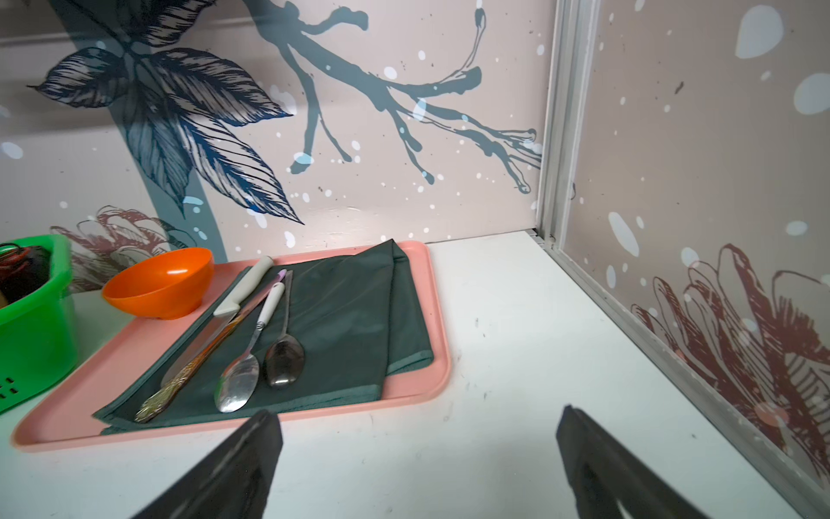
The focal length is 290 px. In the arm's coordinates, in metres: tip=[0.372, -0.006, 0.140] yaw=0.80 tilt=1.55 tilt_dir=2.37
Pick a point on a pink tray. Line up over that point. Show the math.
Pink tray: at (110, 364)
Where the gripper would land: below the image
Offset right in the image ~ -0.341 m
Offset up in the image ~ 0.163 m
Image right, in the arm's axes = (cos(yaw), sin(yaw)) = (cos(0.80), sin(0.80)) = (0.697, 0.717)
Image up, in the arm's axes = (-sin(yaw), cos(yaw)) = (-0.717, 0.697)
Move = offset right * image right + offset up * image up = -0.341 * (0.697, 0.717) + 0.163 * (-0.717, 0.697) = (-0.355, -0.131) m
New position = tip + move = (0.372, -0.006) + (-0.355, -0.131) = (0.017, -0.137) m
Length of the move = sqrt((-0.355)**2 + (-0.131)**2) = 0.378 m
Lined up already (within 0.02 m)? 0.378 >= 0.02, so no
